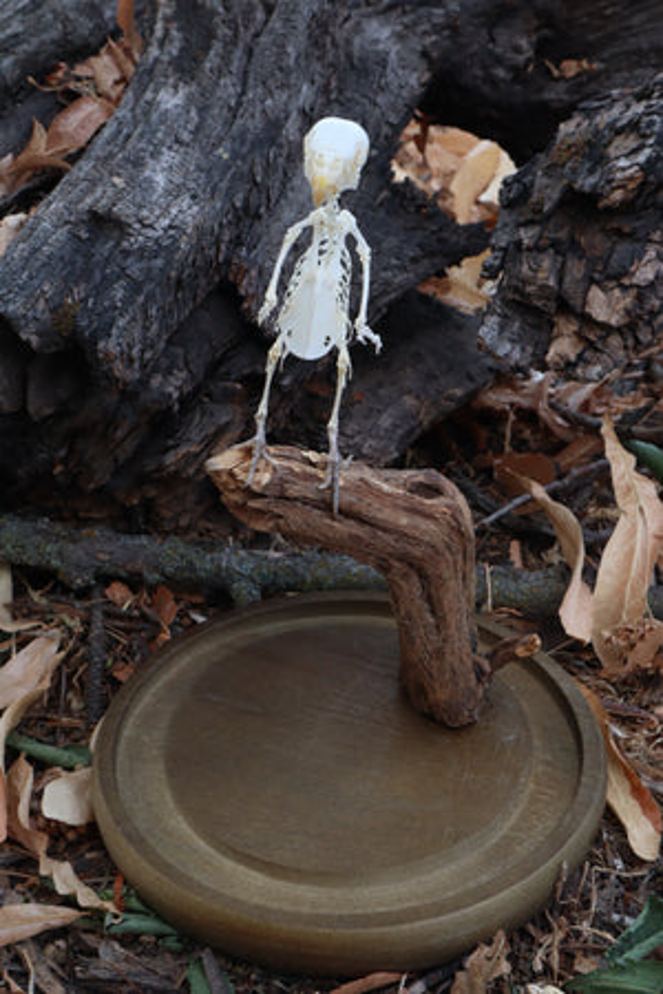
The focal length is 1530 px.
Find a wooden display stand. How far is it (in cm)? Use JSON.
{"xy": [343, 747], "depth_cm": 40.1}
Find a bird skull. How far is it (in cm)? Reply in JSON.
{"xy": [334, 157], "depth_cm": 35.0}
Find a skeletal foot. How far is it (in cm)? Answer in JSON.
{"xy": [334, 476], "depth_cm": 37.4}
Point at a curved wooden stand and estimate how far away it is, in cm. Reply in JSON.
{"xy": [390, 544], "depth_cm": 38.5}
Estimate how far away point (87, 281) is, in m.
0.41
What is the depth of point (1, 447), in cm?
45.1
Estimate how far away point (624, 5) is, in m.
0.49
